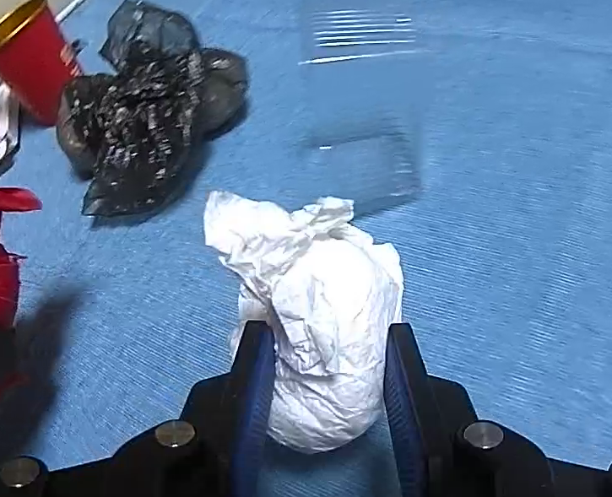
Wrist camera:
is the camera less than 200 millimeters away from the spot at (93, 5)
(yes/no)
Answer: no
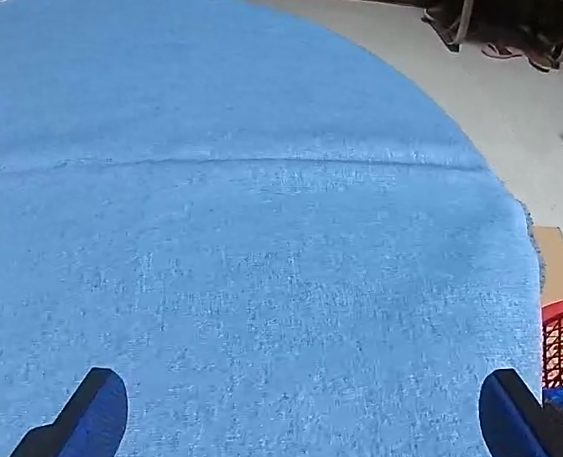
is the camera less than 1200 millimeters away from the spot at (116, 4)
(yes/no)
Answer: yes
